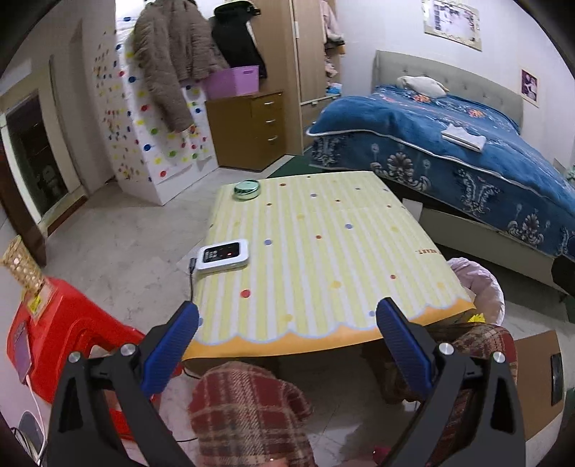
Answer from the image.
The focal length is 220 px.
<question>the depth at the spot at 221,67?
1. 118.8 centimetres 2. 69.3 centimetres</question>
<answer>1.</answer>
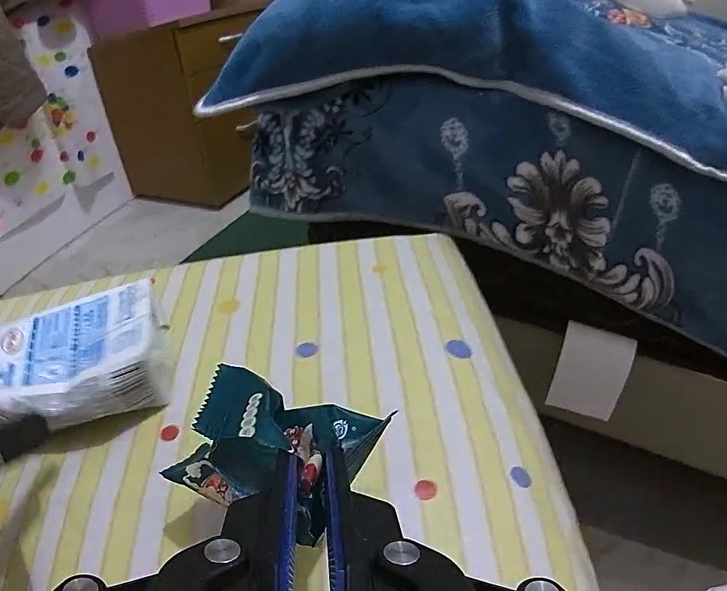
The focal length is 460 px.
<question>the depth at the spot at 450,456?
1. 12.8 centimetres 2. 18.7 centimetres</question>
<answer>2.</answer>
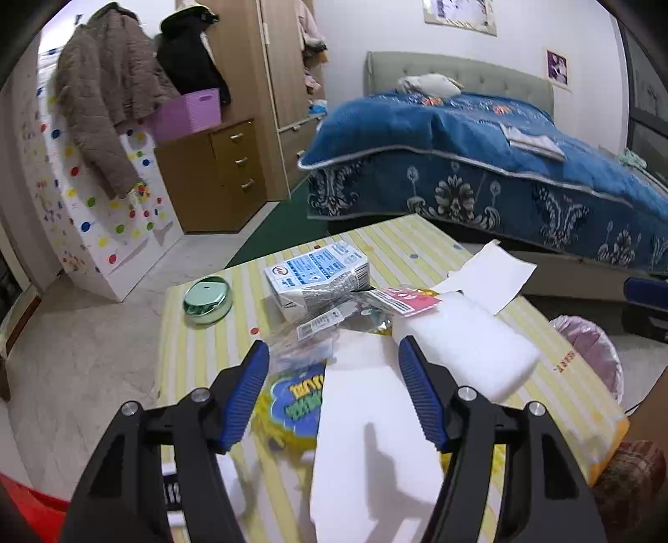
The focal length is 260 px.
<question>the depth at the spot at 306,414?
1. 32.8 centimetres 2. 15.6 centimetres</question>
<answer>2.</answer>
